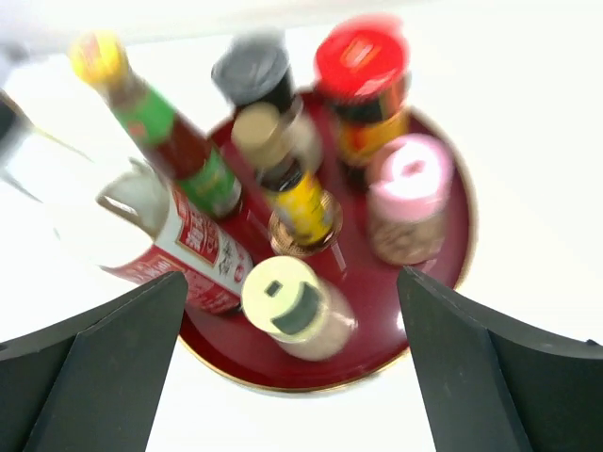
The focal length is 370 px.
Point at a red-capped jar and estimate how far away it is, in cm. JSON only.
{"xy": [361, 61], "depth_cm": 23.9}
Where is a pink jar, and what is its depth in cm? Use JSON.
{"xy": [409, 174], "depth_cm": 23.0}
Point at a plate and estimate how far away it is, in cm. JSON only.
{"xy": [227, 344], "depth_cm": 32.4}
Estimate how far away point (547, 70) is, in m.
0.36
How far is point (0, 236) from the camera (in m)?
0.45
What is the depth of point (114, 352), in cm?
9.4
